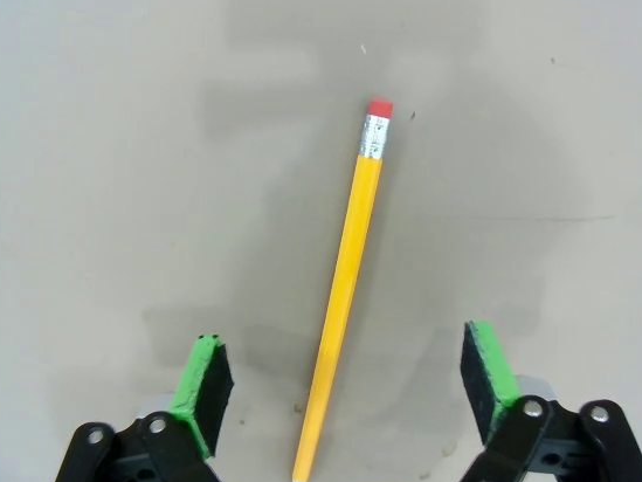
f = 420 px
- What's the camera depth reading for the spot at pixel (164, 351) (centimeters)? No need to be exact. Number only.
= 16
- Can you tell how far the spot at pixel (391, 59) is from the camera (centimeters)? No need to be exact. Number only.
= 12
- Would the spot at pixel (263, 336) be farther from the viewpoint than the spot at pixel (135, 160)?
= Yes.
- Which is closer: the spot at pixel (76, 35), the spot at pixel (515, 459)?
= spot at pixel (515, 459)
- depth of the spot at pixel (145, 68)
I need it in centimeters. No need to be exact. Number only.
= 12
